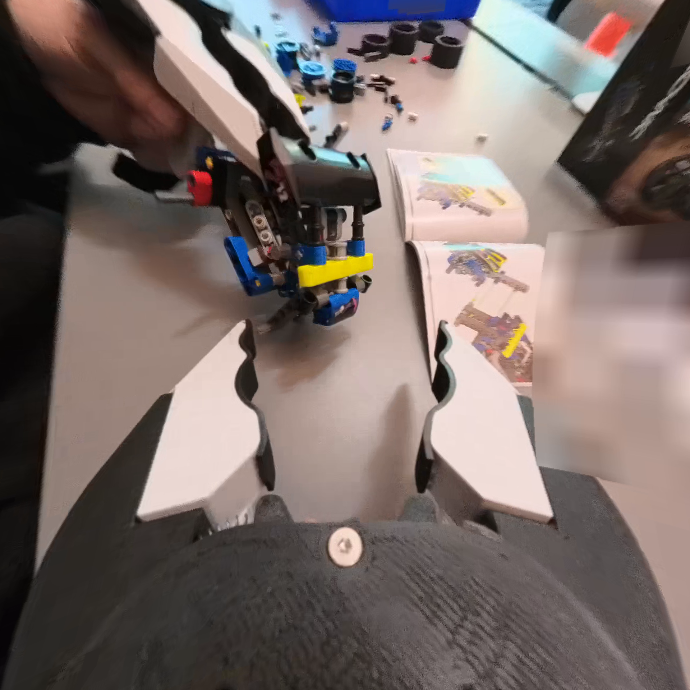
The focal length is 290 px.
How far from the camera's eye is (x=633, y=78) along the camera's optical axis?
23.6cm

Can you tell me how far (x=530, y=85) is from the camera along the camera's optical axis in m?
0.41

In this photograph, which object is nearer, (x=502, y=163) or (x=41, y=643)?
(x=41, y=643)

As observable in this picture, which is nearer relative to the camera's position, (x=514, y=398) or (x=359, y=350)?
(x=514, y=398)

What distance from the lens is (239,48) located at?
15.3 cm

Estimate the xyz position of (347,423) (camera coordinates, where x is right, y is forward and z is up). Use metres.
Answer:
(0.001, 0.168, -0.045)

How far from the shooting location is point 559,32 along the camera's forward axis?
1.703 feet

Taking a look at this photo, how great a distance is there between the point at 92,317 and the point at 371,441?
19.3 centimetres

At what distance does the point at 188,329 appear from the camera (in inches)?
7.41

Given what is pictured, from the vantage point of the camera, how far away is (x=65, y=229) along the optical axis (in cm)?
22.3

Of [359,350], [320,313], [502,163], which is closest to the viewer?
[320,313]

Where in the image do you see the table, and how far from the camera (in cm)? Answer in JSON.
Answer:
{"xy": [130, 298], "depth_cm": 19.6}

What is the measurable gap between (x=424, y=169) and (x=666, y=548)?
1.037 ft

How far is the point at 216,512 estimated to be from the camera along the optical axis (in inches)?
2.46

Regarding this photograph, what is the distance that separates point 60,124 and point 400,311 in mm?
261

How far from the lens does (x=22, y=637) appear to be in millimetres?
43

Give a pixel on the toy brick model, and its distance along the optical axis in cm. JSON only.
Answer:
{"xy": [309, 239], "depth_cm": 12.5}

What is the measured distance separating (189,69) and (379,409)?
18.2 cm

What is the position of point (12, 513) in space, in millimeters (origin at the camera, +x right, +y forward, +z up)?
(-165, 143, -83)
